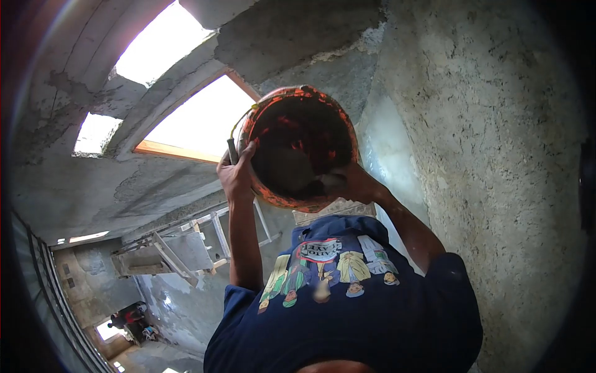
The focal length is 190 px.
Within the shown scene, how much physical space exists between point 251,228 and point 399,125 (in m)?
0.967

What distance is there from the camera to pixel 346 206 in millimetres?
809

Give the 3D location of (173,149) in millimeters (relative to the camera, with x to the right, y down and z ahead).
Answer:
(-862, -249, 1061)

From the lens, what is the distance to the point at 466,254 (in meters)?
0.507

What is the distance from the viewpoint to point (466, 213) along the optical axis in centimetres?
49.8

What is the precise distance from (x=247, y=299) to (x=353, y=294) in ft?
0.697

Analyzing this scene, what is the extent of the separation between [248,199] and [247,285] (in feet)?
0.632

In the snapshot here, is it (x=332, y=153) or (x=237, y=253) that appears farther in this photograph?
(x=332, y=153)

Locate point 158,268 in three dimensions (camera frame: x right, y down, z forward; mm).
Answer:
(-1301, 747, 1268)

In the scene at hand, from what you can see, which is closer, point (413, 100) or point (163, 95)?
point (163, 95)

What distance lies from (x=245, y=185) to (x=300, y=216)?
516mm

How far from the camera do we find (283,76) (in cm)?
78.1

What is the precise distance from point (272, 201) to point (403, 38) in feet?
2.431

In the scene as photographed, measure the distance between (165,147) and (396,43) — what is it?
137.0 centimetres

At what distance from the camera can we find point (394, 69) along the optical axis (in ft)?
2.286

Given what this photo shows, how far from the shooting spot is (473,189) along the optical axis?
43.5cm

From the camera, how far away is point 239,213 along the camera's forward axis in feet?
1.129

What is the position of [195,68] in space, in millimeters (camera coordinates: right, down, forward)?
(-389, -432, 523)

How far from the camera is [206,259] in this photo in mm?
1262

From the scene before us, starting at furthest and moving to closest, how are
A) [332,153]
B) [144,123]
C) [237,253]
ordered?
[144,123]
[332,153]
[237,253]

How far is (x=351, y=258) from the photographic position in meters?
0.304

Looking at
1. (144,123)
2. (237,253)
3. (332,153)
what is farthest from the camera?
(144,123)
